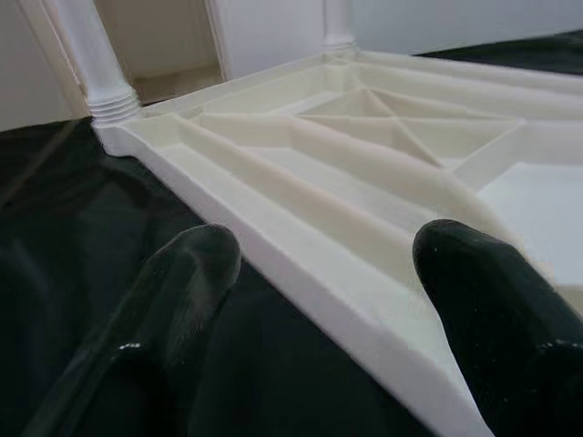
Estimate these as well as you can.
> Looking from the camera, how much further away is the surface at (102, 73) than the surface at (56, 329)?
Looks like 14.6 cm.
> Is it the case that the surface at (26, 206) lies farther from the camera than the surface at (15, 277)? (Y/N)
Y.
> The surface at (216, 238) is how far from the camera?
It's roughly 8.7 cm from the lens.
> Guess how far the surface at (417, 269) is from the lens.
9.7 cm.
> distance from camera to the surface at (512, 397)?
That's 6.2 cm.
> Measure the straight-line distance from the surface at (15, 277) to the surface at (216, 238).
They're about 21.7 cm apart.
